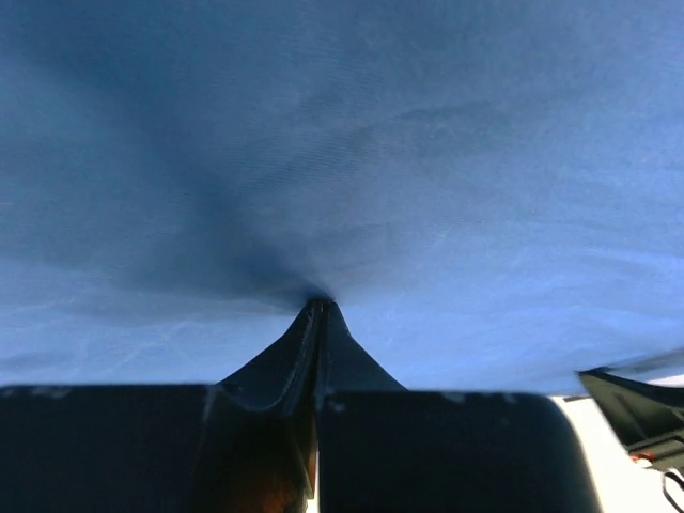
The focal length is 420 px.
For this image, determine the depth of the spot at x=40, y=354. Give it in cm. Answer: The camera is 15.4 cm from the spot at x=40, y=354.
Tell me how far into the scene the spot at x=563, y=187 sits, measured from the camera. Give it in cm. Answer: Roughly 10.4 cm.
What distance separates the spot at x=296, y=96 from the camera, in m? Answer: That's 0.069 m.
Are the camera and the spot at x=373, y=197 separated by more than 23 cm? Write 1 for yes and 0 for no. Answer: 0
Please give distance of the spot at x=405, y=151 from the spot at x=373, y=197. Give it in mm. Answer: I'd say 16 mm.
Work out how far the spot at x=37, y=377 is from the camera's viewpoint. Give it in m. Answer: 0.177 m.
